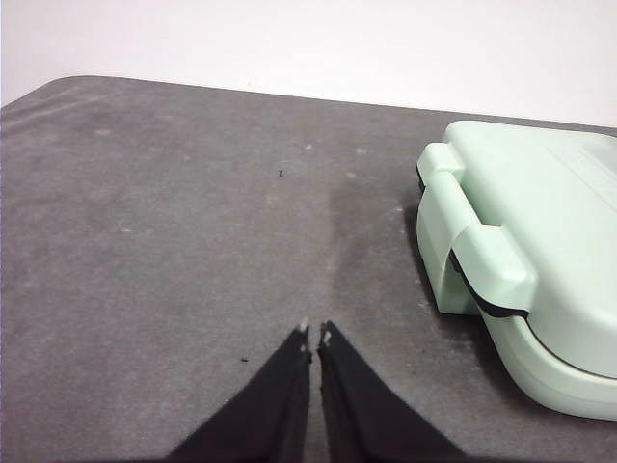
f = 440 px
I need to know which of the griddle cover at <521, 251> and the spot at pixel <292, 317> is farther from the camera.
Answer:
spot at pixel <292, 317>
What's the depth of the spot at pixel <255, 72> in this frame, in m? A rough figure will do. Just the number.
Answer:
0.68
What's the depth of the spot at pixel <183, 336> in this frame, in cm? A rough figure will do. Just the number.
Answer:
27
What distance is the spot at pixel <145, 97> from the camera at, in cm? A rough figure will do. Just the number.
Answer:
63
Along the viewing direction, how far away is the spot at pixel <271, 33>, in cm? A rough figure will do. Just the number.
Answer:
65
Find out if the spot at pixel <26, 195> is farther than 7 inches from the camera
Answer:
Yes.
